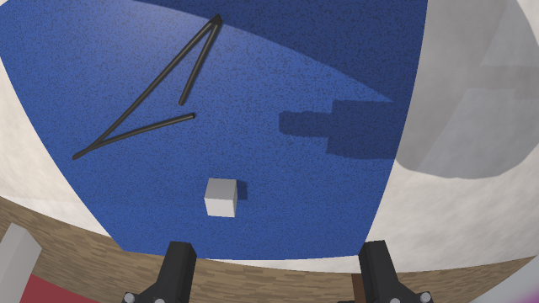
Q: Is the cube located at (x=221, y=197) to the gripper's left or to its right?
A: left
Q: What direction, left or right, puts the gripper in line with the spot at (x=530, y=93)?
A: right
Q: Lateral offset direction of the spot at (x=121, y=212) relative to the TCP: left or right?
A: left
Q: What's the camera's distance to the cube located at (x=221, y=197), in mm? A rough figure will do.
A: 252 millimetres
